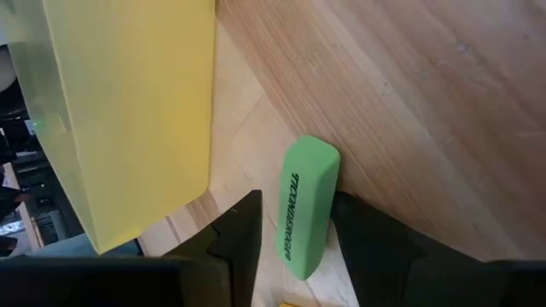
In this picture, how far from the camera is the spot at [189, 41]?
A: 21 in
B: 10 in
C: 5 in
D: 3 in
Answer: C
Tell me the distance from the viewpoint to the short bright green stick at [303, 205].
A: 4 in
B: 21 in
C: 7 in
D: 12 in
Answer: A
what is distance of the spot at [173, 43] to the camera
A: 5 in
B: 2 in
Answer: A
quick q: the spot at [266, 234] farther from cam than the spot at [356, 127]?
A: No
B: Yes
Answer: B
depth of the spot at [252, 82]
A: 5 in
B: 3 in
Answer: A
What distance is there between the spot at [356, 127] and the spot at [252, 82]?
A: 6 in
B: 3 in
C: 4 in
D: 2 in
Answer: D
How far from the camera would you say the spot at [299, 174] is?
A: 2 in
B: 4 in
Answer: B
